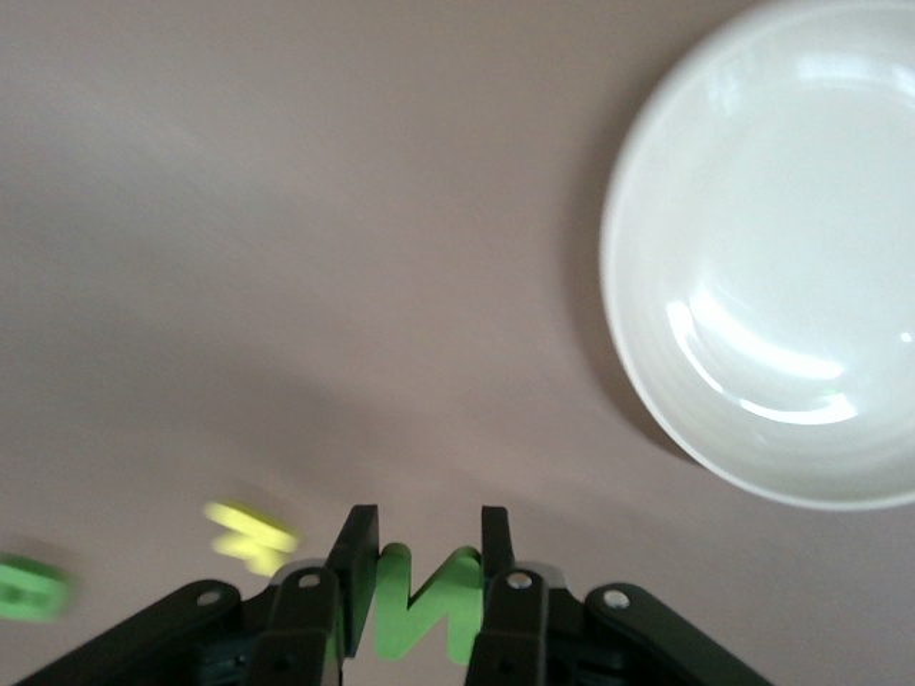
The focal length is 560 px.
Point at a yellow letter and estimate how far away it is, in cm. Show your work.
Position in the image: (249, 530)
Edge pixels: (233, 558), (258, 514)
Apparent size = √((258 − 233)² + (558 − 514)²) = 51 px
True size ≈ 2.3 cm
Distance from the camera = focal length × true size ÷ apparent size = 560 × 2.3 ÷ 51 = 25.3 cm
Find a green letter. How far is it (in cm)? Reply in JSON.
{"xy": [421, 608], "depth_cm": 14.8}
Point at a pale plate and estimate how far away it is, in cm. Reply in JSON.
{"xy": [778, 259], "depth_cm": 23.0}
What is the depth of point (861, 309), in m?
0.233
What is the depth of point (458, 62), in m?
0.230
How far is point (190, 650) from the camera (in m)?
0.100
